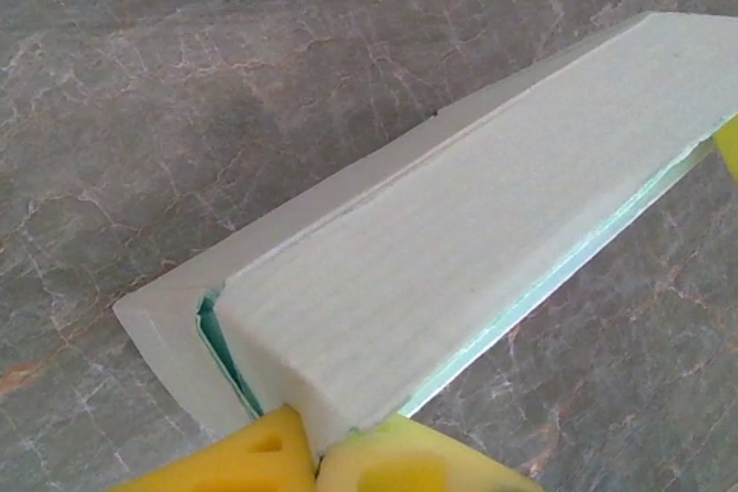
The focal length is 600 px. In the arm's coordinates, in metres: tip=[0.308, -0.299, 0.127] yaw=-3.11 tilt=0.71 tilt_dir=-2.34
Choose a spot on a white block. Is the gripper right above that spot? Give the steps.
White block: pixel (372, 286)
Where the gripper would land: (159, 342)
Offset right in the picture ≈ 0.008 m
Offset up in the picture ≈ 0.022 m
Picture right, in the arm's axes = (cos(yaw), sin(yaw)) = (cos(-3.11), sin(-3.11)) = (-1.000, -0.032)
Picture up, in the arm's axes = (-sin(yaw), cos(yaw)) = (0.032, -1.000)
Move = offset right · picture right + offset up · picture up = 0.008 · (-1.000, -0.032) + 0.022 · (0.032, -1.000) = (-0.007, -0.022) m
Target = tip + move = (0.308, -0.299) + (-0.007, -0.022) = (0.301, -0.321) m
Length of the move = √((-0.007)² + (-0.022)²) = 0.023 m
Lined up (within 0.02 m)? 0.023 ≥ 0.02, so no
